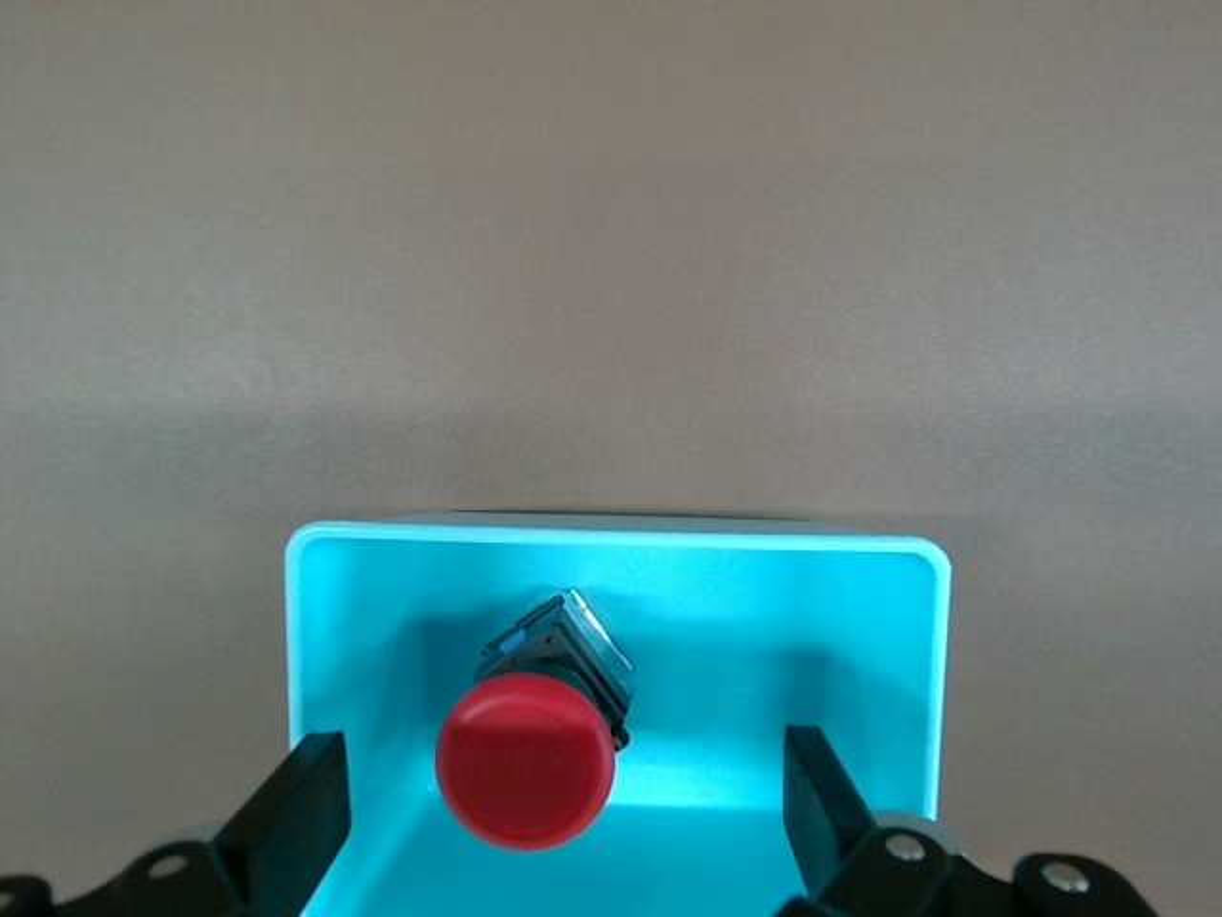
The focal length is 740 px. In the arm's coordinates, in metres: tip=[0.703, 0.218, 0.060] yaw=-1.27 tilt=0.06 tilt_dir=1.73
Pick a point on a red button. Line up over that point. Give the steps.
Red button: pixel (526, 765)
Where the gripper would land: (570, 746)
Offset right in the image ≈ -0.008 m
Offset up in the image ≈ 0.000 m
Image right, in the arm's axes = (cos(yaw), sin(yaw)) = (cos(-1.27), sin(-1.27)) = (0.296, -0.955)
Image up, in the arm's axes = (-sin(yaw), cos(yaw)) = (0.955, 0.296)
Move = offset right × image right + offset up × image up = -0.008 × (0.296, -0.955) + 0.000 × (0.955, 0.296) = (-0.002, 0.008) m
New position = tip + move = (0.703, 0.218) + (-0.002, 0.008) = (0.701, 0.226) m
Length of the move = √((-0.002)² + 0.008²) = 0.008 m
Lined up before the move (within 0.02 m)? 0.008 < 0.02, so yes
